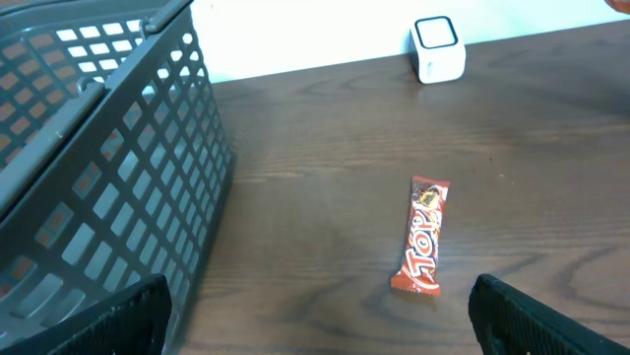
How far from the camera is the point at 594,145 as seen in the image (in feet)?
1.556

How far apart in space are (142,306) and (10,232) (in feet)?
0.421

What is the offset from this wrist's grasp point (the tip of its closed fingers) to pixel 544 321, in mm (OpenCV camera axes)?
(48, -4, -30)

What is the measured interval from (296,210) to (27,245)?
1.073 ft

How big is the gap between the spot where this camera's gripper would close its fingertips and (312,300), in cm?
30.3

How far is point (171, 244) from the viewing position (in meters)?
0.320

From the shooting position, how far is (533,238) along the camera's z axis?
0.391 meters

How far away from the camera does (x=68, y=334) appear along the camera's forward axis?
0.063 metres

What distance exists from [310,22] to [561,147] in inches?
20.40

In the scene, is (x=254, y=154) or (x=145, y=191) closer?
(x=145, y=191)

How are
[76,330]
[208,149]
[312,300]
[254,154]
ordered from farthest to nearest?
1. [254,154]
2. [208,149]
3. [312,300]
4. [76,330]

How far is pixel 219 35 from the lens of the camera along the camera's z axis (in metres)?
0.687

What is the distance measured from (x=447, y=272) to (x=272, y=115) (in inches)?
16.93

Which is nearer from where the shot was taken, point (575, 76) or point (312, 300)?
point (312, 300)

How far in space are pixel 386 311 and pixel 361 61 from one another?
0.562m

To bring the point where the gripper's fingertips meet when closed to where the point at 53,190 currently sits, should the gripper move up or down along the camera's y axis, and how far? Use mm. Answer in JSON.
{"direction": "up", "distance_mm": 26}

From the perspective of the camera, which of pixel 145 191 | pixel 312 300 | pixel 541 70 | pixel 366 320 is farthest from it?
pixel 541 70

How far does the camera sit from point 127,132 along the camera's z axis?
9.86 inches

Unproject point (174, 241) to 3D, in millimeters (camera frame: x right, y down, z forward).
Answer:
(-147, 65, 327)

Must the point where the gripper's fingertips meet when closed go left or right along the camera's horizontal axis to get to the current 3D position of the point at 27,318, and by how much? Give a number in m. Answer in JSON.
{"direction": "left", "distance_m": 0.157}

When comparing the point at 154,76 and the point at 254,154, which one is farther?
the point at 254,154

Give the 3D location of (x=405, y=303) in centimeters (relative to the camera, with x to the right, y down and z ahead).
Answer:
(9.9, 14.2, 36.1)

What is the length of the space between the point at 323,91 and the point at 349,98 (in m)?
0.065

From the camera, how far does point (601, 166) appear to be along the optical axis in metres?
0.448

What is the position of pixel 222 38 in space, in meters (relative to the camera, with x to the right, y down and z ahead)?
(-0.207, -0.302, 0.693)

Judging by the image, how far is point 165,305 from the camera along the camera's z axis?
0.101 metres

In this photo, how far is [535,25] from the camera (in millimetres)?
701
